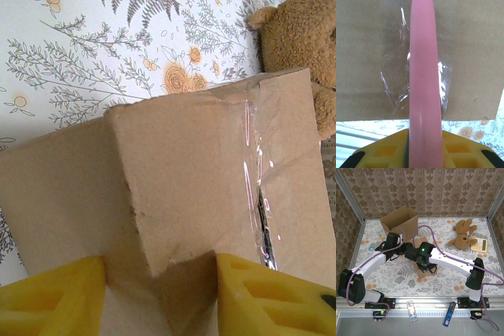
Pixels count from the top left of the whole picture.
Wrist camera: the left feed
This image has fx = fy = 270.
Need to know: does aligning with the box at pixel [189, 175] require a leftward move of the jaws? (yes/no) no
